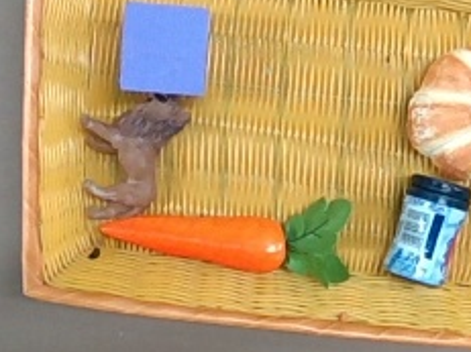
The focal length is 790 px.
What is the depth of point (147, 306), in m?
0.57
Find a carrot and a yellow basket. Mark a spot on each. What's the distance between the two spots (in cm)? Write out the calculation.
Carrot: pixel (247, 243), depth ~ 59.7 cm
Yellow basket: pixel (333, 17), depth ~ 60.3 cm
Difference across the image ~ 18.5 cm
Depth difference = 60.3 - 59.7 = 0.6 cm
Distance = sqrt(difference across the image**2 + depth difference**2) = sqrt(18.5**2 + 0.6**2) = 18.5 cm
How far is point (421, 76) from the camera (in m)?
0.61
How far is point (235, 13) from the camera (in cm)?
60.2
